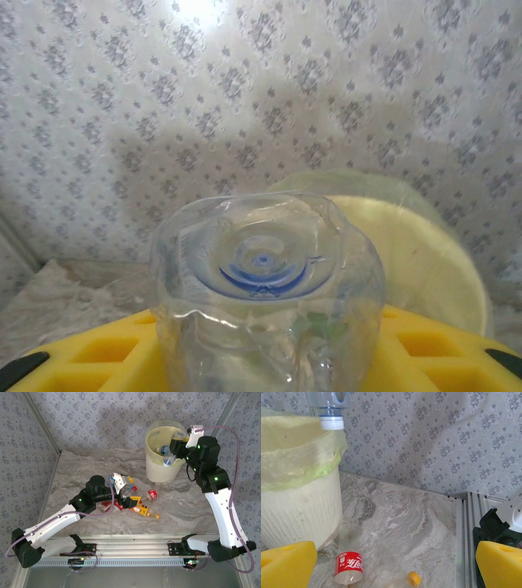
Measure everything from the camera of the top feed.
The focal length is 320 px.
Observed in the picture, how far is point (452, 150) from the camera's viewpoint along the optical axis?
0.479m

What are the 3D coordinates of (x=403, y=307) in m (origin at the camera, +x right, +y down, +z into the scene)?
(0.195, 0.153, 0.437)

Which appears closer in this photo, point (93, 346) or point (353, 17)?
point (93, 346)

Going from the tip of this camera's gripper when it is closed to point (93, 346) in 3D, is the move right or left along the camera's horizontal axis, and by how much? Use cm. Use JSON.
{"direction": "left", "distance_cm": 3.8}

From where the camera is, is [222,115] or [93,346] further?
[222,115]

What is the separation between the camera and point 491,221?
539 mm

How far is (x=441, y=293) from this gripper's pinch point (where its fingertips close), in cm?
34.1

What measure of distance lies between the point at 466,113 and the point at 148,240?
0.668 metres

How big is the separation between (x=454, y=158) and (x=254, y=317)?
0.521 m

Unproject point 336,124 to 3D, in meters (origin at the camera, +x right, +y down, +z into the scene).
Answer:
(0.114, -0.111, 0.490)

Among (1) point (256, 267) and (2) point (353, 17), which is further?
(2) point (353, 17)

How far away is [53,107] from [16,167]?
21.8 centimetres

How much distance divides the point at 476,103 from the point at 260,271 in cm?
48.2

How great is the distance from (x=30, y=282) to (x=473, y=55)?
103.6 centimetres

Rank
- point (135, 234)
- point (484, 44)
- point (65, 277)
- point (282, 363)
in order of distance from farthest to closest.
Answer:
point (65, 277)
point (135, 234)
point (484, 44)
point (282, 363)

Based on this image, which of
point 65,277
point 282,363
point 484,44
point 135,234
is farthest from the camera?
point 65,277

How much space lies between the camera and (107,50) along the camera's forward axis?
488 millimetres

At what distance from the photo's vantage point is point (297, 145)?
524mm

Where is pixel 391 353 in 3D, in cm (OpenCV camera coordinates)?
(2.5, 3.1, 6.2)

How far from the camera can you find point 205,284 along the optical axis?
2.95 inches

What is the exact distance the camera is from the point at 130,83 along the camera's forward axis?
0.515 m

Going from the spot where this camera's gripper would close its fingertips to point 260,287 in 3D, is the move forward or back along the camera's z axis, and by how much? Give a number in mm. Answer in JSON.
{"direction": "back", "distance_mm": 17}

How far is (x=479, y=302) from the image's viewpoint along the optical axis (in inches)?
10.78

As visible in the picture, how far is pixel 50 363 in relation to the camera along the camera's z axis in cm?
6.0

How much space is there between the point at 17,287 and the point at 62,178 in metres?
0.387

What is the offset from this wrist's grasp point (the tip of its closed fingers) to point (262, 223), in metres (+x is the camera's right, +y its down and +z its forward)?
(-0.001, -0.027, 0.001)

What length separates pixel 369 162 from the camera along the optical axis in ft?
1.697
